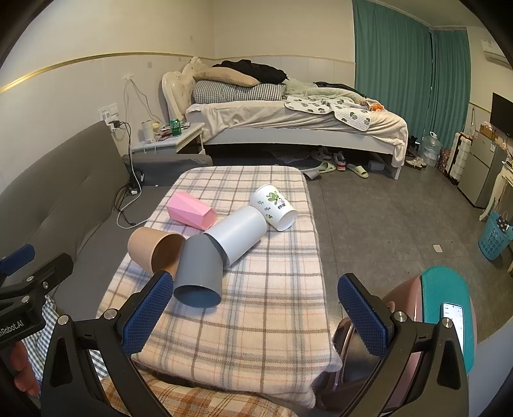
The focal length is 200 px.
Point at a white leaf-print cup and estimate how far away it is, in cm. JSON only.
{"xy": [274, 205], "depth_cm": 37.8}
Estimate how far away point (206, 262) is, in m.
0.27
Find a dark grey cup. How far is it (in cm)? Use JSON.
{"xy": [200, 273], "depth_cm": 25.1}
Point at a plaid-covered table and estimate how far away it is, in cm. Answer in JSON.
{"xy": [256, 321], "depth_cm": 25.6}
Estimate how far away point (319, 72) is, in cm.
220.3
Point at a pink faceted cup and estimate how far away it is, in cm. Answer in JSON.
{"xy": [191, 210], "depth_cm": 38.8}
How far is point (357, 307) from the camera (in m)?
0.08
